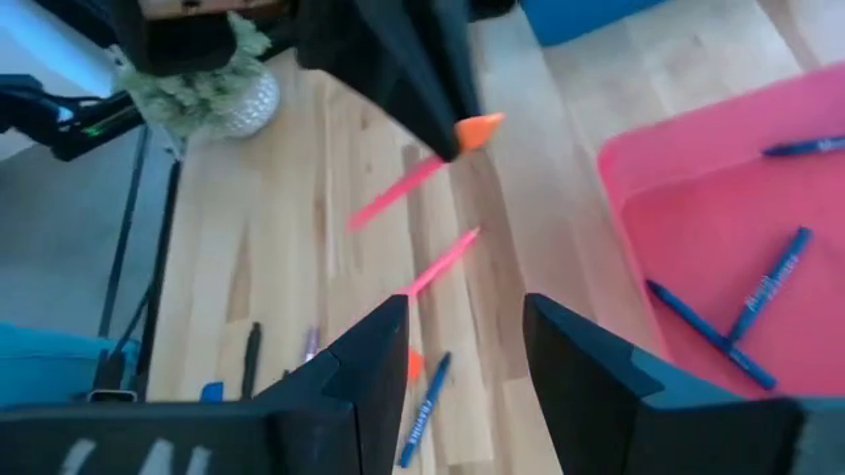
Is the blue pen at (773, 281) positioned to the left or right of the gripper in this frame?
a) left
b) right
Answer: b
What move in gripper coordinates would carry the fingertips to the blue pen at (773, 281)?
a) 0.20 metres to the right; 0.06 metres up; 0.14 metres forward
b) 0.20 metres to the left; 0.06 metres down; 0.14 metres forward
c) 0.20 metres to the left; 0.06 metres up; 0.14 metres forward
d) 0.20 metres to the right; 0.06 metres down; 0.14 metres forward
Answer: d
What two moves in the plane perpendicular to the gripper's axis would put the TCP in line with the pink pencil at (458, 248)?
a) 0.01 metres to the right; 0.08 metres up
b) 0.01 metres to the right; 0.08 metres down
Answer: b
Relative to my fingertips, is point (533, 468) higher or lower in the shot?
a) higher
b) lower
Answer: b
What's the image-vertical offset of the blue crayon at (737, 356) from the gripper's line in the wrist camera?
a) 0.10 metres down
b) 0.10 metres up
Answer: a
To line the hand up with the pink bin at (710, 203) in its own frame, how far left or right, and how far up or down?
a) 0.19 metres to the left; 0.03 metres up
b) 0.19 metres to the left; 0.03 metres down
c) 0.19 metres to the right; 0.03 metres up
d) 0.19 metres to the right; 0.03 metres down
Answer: d
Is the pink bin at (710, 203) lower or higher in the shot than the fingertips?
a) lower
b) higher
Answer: b
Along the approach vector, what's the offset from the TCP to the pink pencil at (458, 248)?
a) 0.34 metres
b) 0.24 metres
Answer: b
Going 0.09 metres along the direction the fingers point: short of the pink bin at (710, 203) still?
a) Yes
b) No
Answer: a
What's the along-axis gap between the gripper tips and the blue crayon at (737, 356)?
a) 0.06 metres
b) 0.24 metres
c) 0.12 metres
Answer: c
